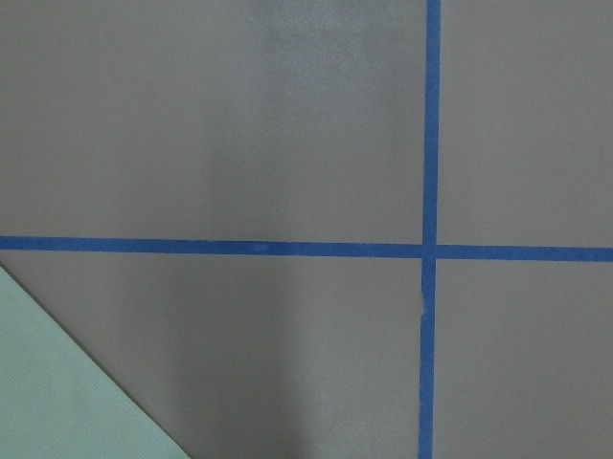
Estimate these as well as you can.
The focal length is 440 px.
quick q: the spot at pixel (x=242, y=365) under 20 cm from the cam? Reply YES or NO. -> NO
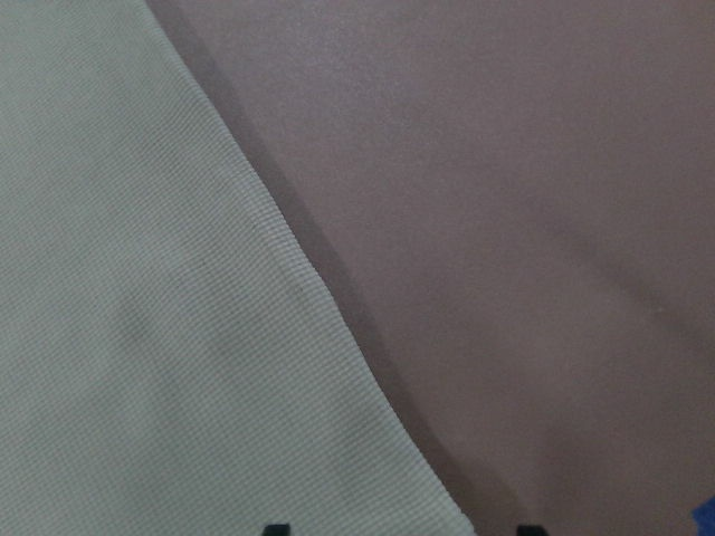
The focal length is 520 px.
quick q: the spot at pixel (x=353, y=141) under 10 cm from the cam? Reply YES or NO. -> NO
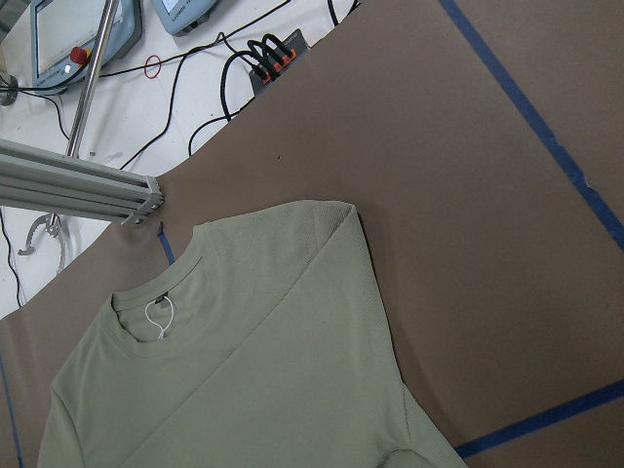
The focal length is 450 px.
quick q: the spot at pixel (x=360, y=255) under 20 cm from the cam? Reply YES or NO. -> NO
